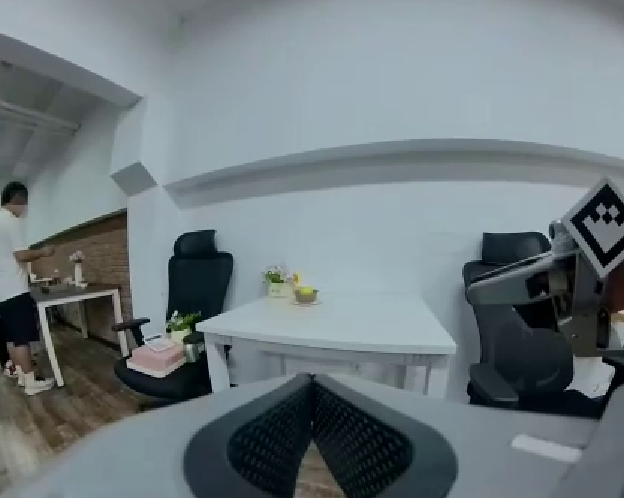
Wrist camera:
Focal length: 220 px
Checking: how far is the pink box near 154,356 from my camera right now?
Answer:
~90 centimeters.
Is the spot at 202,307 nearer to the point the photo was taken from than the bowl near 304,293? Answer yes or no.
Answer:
No.
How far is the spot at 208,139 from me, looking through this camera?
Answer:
~124 centimeters.
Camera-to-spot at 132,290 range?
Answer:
~143 centimeters.
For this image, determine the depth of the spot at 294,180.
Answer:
~125 centimeters.
